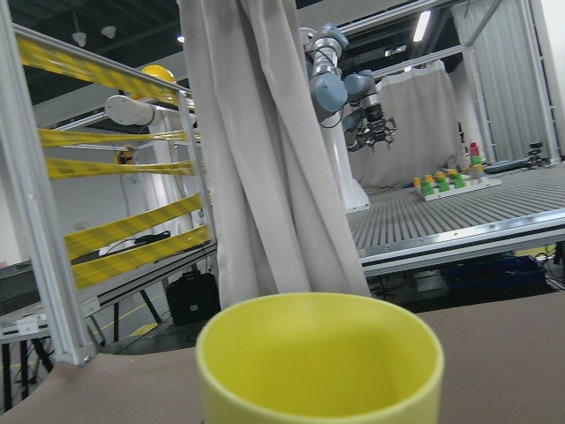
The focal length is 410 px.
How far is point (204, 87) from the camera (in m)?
1.026
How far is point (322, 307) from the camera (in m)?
0.163
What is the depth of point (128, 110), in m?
2.138
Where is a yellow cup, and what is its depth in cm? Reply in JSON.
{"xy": [301, 358], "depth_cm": 16.0}
